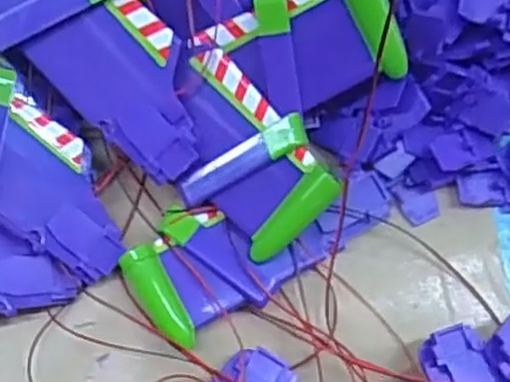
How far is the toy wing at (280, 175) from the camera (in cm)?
23.1
